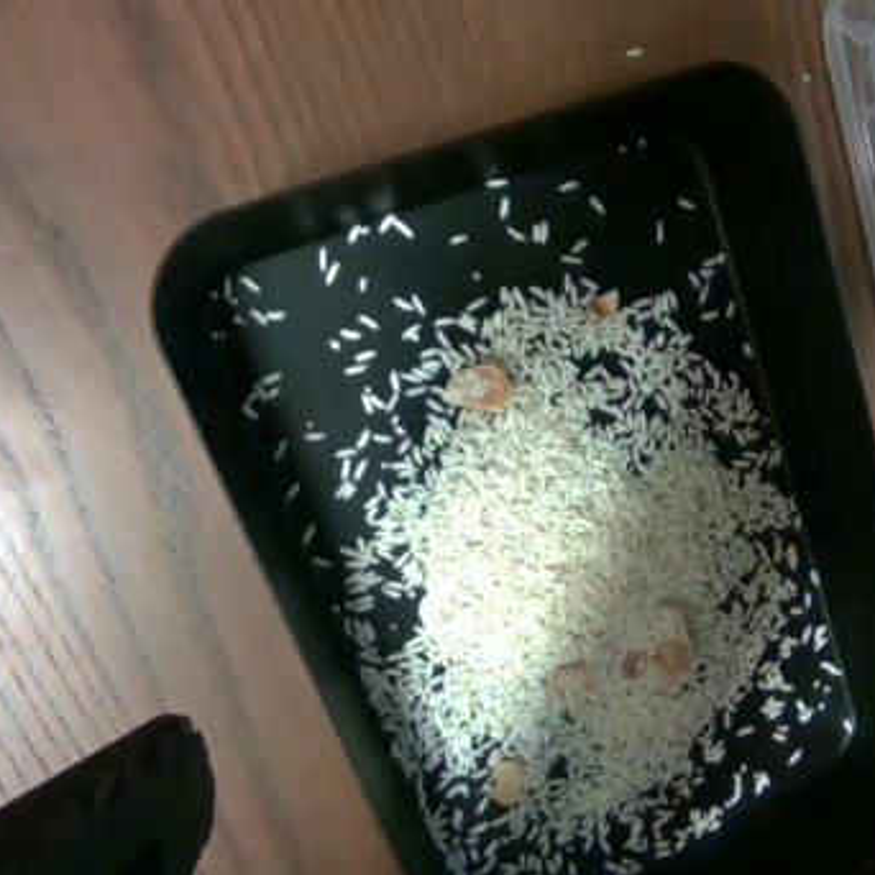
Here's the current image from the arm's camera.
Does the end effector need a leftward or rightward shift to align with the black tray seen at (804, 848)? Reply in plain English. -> Relative to the end effector, the black tray seen at (804, 848) falls on the right.
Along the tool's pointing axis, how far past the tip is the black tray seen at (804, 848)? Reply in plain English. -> Along the tool axis, the black tray seen at (804, 848) sits beyond the tool tip by 15.3 cm.
